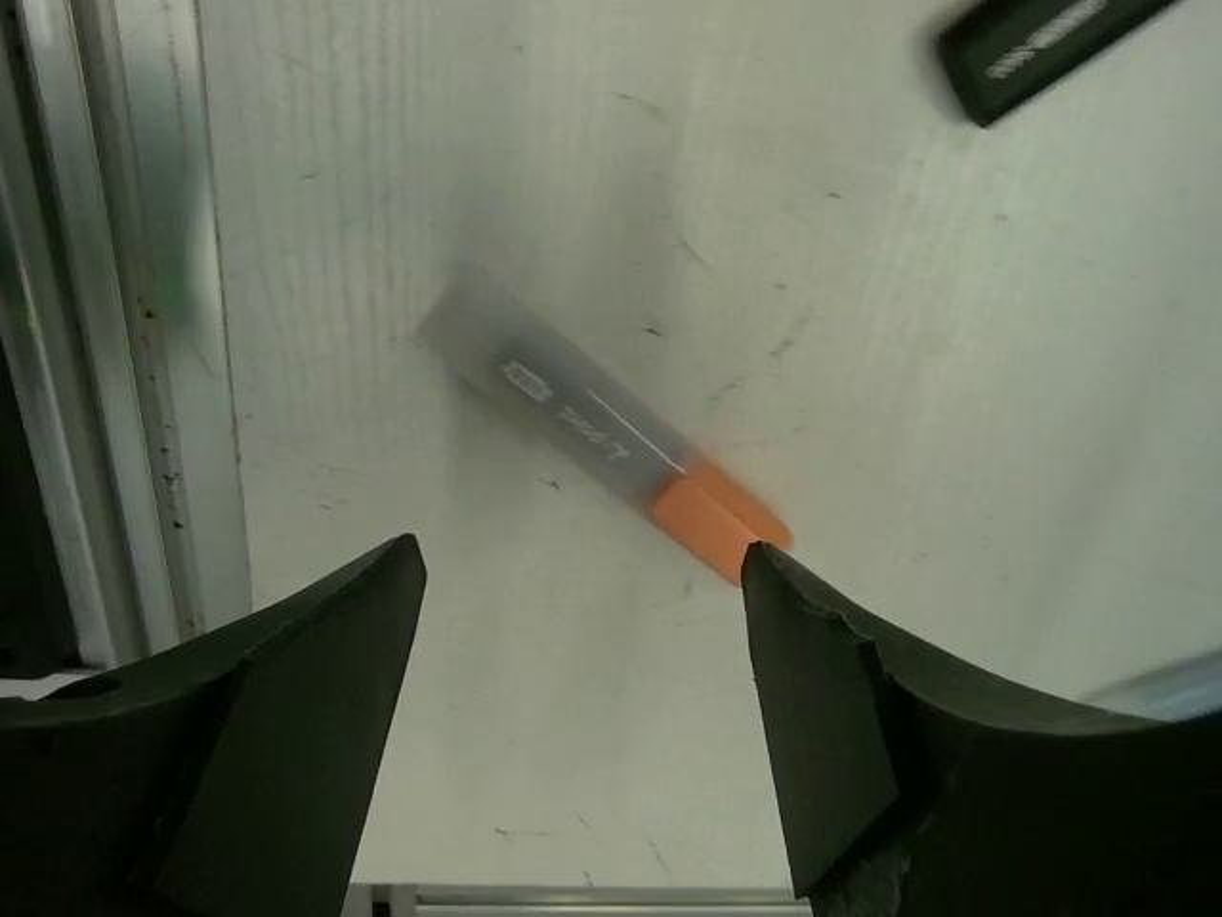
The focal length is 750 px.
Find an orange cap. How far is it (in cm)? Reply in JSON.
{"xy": [716, 516], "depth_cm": 19.6}
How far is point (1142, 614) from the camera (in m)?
0.24
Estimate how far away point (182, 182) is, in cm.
16.9
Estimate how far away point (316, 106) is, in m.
0.16
